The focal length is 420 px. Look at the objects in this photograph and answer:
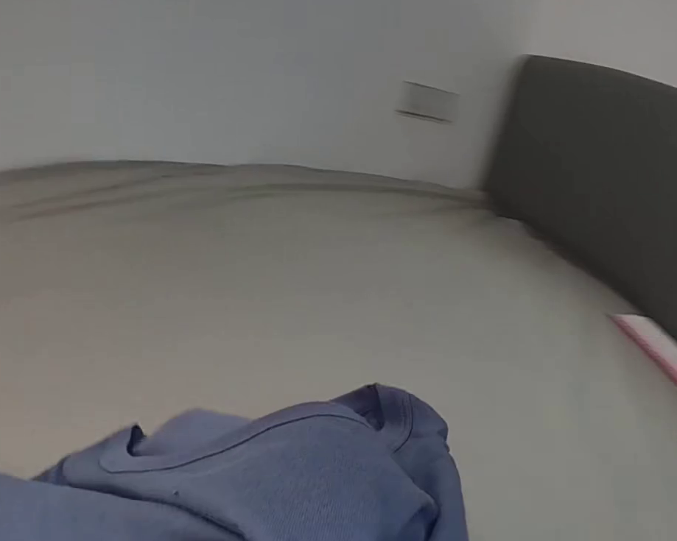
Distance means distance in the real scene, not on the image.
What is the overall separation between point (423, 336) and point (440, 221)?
509mm

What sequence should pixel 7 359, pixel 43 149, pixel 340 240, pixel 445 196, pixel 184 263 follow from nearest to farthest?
pixel 7 359, pixel 184 263, pixel 340 240, pixel 43 149, pixel 445 196

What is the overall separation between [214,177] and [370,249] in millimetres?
461

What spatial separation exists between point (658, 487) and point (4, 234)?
1005 millimetres

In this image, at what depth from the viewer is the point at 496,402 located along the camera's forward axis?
0.41 metres

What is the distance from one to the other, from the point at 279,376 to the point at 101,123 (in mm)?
912

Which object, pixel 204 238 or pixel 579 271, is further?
pixel 579 271

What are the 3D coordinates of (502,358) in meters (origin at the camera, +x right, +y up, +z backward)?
(0.203, -0.101, -0.484)

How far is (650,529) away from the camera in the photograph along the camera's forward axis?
0.905 feet

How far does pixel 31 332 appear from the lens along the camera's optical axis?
372 millimetres

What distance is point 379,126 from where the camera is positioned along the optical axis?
46.72 inches

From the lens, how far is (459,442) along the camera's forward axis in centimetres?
34.4

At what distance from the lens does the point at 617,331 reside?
657 millimetres

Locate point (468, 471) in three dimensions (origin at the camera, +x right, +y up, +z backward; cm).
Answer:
(11.3, -16.6, -31.5)

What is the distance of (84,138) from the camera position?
3.050 feet

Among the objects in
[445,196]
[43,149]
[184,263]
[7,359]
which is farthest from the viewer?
[445,196]

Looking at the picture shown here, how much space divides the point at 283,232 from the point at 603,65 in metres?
0.90

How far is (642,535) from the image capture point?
10.57 inches

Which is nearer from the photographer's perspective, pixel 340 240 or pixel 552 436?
pixel 552 436

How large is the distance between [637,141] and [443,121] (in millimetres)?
586

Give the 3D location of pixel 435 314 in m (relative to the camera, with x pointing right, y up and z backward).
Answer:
(0.130, -0.056, -0.551)

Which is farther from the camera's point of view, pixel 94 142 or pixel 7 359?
pixel 94 142

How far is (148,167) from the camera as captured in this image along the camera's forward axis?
0.97 m
